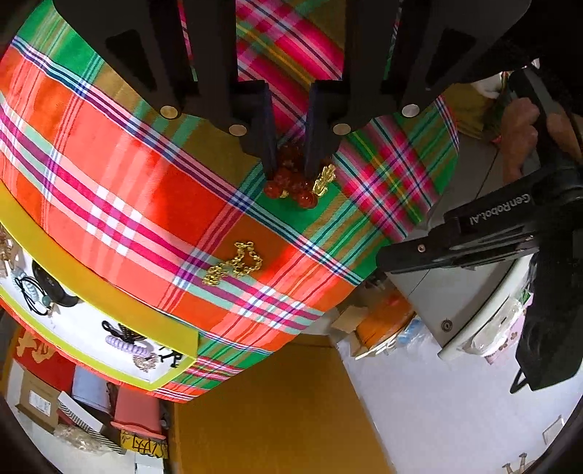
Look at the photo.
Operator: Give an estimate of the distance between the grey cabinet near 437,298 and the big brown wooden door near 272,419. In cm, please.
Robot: 66.6 centimeters
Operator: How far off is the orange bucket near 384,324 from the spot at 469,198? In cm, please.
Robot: 51.6 centimeters
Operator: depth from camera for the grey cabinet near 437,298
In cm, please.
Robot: 34.1 centimeters
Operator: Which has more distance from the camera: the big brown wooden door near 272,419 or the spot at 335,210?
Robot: The big brown wooden door near 272,419
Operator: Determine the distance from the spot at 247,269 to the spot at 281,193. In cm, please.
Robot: 7.1 centimeters
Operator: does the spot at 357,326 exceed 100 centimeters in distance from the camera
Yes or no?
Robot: No
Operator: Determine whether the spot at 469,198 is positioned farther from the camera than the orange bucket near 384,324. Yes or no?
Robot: No
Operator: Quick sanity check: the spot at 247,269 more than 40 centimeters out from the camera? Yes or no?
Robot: No
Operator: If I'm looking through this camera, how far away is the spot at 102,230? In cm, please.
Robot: 12.0 centimeters
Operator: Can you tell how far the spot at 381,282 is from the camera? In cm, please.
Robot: 63.6 centimeters
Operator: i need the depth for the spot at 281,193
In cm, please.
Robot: 12.5 centimeters
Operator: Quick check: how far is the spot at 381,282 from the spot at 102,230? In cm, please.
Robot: 67.9 centimeters
